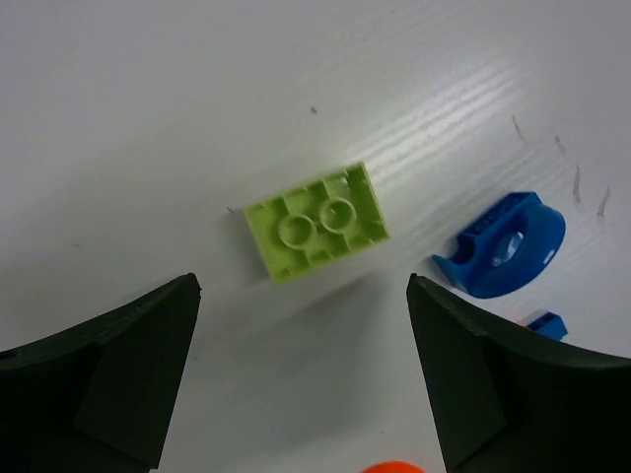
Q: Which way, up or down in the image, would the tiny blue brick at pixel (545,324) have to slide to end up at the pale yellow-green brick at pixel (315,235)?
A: up
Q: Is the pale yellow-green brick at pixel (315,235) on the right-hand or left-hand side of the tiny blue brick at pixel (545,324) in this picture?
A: left
